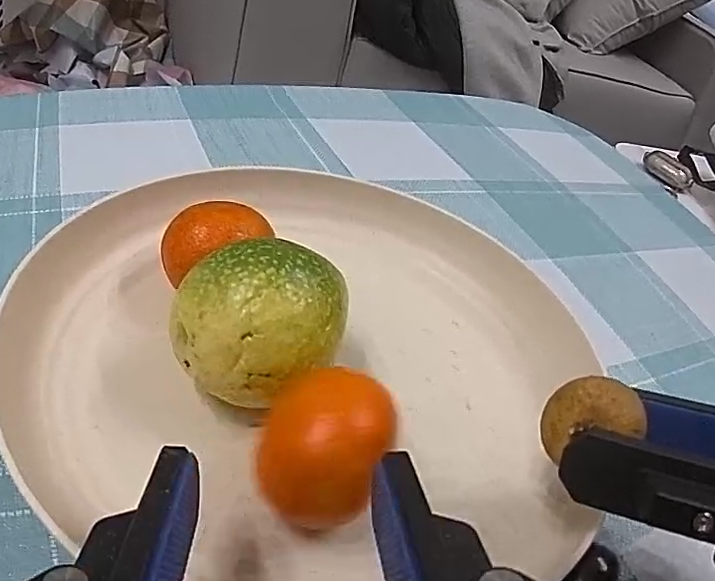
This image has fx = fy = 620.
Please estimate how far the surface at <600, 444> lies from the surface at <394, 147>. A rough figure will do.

About 26 centimeters.

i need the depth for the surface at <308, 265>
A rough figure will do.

About 17 centimeters.

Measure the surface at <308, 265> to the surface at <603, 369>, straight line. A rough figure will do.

About 11 centimeters.

